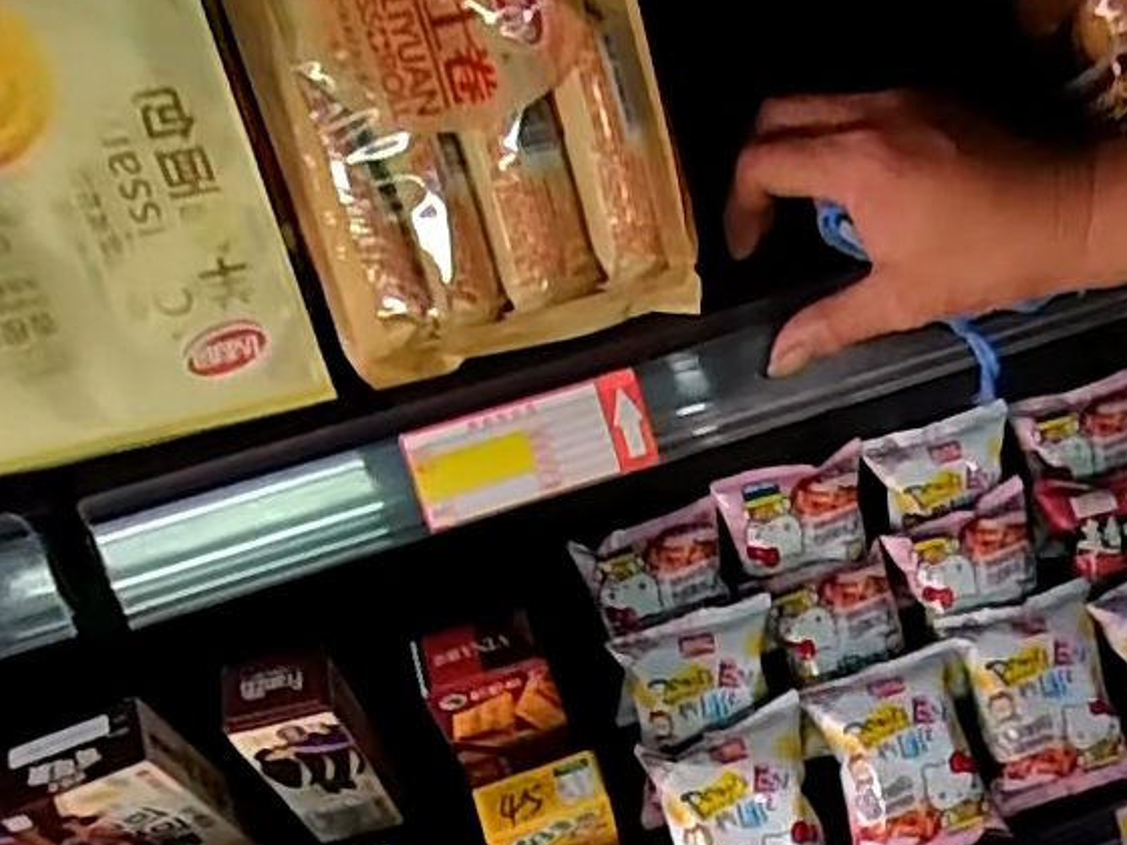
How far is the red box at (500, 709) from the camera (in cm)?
92.5
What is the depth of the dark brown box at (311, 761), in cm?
87.9
